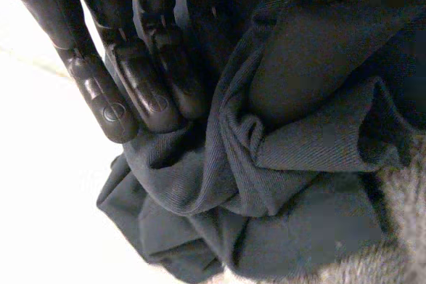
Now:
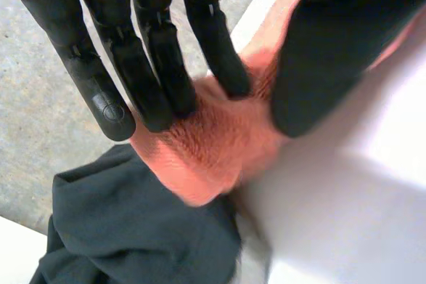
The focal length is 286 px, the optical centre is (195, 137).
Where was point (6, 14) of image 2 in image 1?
out of view
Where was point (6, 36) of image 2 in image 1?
out of view
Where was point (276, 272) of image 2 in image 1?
out of view
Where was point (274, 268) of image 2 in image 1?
out of view
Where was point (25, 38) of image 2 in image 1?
out of view
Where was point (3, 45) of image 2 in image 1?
out of view
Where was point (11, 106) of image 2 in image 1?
out of view
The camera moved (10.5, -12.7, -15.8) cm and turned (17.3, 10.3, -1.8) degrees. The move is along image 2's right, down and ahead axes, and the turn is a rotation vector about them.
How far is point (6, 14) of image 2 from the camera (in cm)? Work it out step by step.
In image 1: out of view, so can't triangulate
Depth by eye ≈ 54.4 cm
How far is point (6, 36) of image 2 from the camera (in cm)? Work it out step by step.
In image 1: out of view, so can't triangulate
Depth by eye ≈ 55.0 cm
